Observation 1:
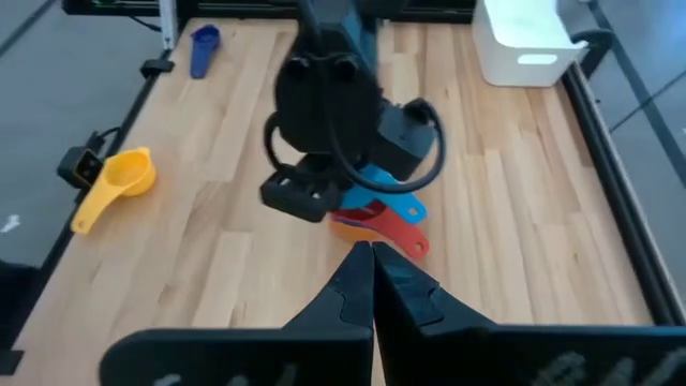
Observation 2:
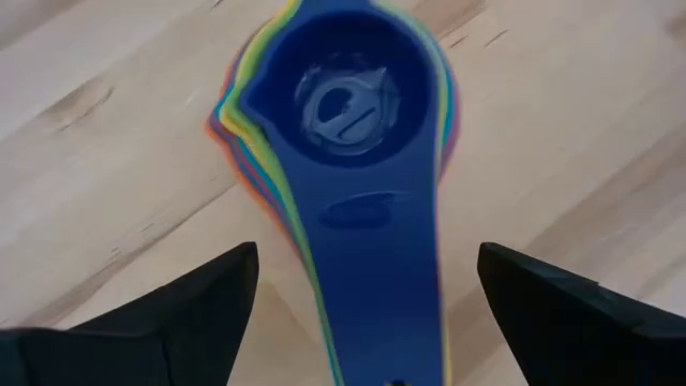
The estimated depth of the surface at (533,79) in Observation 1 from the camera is 0.582 m.
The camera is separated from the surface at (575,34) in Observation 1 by 0.607 m.
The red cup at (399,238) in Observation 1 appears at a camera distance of 0.404 m.
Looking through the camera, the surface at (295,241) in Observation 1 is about 0.452 m away.
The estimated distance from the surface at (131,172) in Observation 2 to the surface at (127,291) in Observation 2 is 0.058 m.
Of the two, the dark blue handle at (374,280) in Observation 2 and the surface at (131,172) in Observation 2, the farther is the surface at (131,172) in Observation 2.
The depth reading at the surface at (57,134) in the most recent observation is 0.175 m.
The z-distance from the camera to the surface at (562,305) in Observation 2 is 0.073 m.
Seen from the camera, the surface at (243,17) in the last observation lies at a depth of 0.184 m.
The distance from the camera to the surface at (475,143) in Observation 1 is 0.533 m.
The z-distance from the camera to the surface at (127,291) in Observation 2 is 0.165 m.
